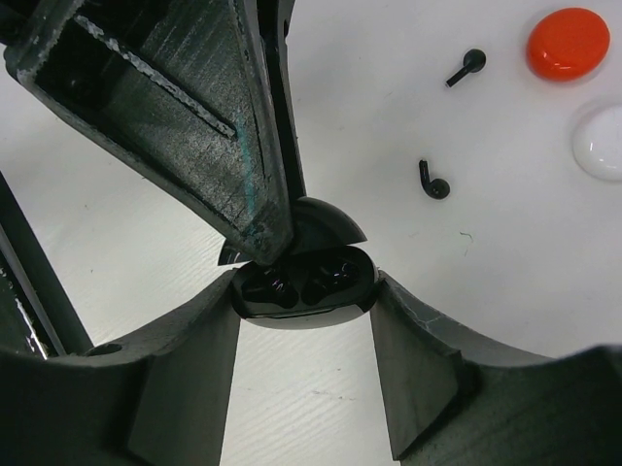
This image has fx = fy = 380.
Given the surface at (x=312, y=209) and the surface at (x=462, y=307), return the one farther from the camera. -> the surface at (x=462, y=307)
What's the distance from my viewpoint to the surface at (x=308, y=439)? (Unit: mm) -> approximately 285 millimetres
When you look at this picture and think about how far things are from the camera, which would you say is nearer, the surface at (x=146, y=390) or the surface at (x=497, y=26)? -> the surface at (x=146, y=390)
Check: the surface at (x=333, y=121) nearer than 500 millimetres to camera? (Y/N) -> Y
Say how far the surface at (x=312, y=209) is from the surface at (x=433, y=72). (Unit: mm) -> approximately 231 millimetres
